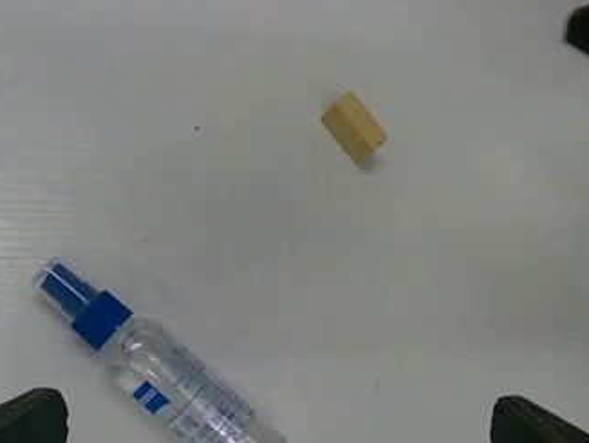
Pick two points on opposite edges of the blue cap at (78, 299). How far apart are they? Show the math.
Actual span: about 4.0 cm
Endpoints: (44, 268), (115, 332)
Apparent span = sqrt((115 - 44)^2 + (332 - 268)^2) = 96 px
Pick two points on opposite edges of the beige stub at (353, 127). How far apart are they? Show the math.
Actual span: about 3.1 cm
Endpoints: (334, 103), (372, 151)
Apparent span = sqrt((372 - 334)^2 + (151 - 103)^2) = 61 px
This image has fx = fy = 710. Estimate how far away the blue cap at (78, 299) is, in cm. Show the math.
Distance from the camera = focal length * actual span / apparent span = 710 * 4.0 / 96 = 29.6 cm
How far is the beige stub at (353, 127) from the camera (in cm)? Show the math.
Distance from the camera = focal length * actual span / apparent span = 710 * 3.1 / 61 = 36.1 cm
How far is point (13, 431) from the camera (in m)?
0.12
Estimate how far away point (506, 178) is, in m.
0.42
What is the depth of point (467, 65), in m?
0.42
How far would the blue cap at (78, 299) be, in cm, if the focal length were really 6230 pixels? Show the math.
Distance from the camera = focal length * actual span / apparent span = 6230 * 4.0 / 96 = 259.6 cm
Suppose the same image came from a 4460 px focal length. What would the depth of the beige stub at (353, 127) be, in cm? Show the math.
Distance from the camera = focal length * actual span / apparent span = 4460 * 3.1 / 61 = 226.7 cm
